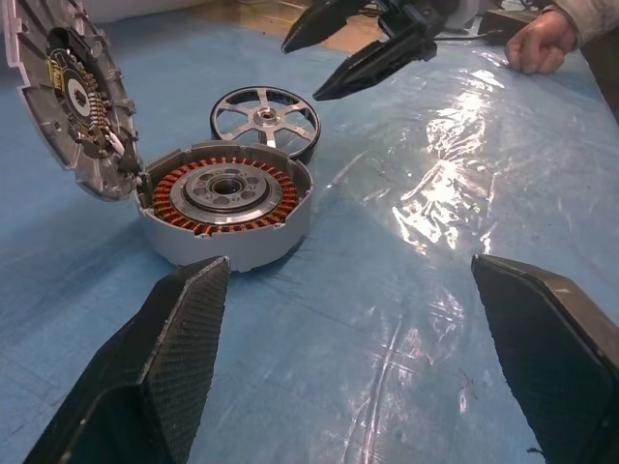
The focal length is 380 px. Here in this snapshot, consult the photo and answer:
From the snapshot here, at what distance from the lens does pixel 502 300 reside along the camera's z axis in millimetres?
86

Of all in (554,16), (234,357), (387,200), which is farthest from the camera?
(554,16)

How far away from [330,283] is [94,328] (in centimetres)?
10.8

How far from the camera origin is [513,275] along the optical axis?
82mm

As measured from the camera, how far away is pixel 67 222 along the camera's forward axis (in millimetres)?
213

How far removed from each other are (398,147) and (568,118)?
0.243 meters

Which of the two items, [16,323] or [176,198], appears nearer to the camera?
[16,323]

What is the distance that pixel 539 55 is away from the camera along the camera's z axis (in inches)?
20.83

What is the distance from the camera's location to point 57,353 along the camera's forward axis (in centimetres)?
15.1

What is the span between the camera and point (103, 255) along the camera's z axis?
195 millimetres

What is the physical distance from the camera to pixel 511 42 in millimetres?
548

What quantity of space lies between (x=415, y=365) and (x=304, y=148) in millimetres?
169

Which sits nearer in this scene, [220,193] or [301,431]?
[301,431]

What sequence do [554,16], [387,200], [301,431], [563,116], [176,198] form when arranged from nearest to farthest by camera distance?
[301,431]
[176,198]
[387,200]
[563,116]
[554,16]

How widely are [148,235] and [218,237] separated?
1.57 inches

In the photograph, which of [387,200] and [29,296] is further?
[387,200]

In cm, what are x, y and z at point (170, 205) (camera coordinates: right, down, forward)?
(-7.2, -1.5, 19.4)

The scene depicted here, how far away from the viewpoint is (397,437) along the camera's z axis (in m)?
0.138

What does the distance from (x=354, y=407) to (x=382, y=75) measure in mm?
199

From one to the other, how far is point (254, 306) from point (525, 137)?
1.079 ft

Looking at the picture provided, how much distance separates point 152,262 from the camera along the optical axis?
0.195 meters

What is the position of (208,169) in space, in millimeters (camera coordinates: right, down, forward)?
(-59, -38, 217)

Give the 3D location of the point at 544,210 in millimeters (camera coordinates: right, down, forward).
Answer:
(165, -18, 267)
